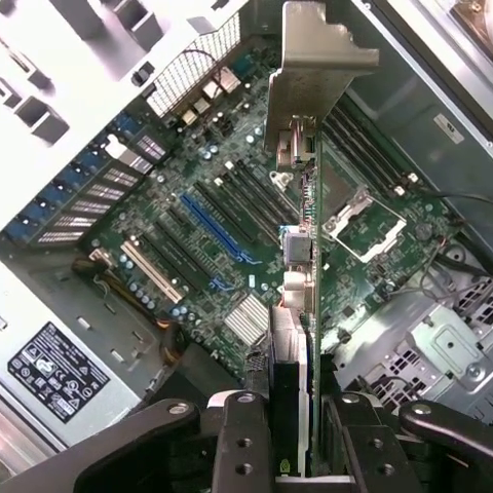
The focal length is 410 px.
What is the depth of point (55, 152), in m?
0.292
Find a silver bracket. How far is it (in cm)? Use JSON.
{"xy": [321, 59], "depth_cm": 10.1}
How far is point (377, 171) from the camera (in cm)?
44.8
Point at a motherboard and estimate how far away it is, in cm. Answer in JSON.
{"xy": [191, 241], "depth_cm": 44.6}
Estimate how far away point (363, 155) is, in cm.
44.7
